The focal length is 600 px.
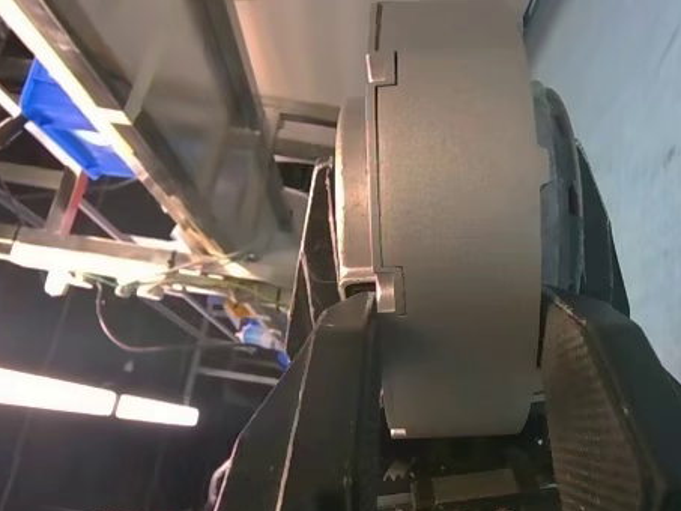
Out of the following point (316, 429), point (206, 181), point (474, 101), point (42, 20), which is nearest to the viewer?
point (316, 429)

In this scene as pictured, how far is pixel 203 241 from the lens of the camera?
90.0 cm

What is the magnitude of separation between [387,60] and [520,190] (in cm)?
3.1

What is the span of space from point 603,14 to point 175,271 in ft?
2.332

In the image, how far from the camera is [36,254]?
92.9cm

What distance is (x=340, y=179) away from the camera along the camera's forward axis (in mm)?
97

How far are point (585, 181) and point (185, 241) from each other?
86.4 cm

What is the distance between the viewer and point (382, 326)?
8.9 centimetres

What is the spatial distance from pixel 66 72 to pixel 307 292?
1.470 ft

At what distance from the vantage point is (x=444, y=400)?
9.8 centimetres

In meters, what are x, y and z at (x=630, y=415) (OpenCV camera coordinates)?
(0.032, 0.018, 0.063)

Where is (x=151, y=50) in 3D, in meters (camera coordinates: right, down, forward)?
(-0.179, -0.195, 0.571)

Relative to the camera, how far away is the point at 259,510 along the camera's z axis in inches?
2.41

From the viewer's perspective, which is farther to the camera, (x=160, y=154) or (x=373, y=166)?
(x=160, y=154)

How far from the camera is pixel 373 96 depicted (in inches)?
3.63

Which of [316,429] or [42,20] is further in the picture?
[42,20]

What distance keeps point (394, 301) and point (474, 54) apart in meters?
0.041

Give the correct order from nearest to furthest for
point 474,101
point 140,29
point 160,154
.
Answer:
point 474,101 < point 140,29 < point 160,154

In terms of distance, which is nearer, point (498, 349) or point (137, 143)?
point (498, 349)

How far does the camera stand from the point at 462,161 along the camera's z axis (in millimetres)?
86

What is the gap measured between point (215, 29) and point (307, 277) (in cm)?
72.5

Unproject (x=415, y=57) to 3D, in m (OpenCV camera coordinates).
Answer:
(0.012, -0.032, 0.094)

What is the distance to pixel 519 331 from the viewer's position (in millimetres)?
88
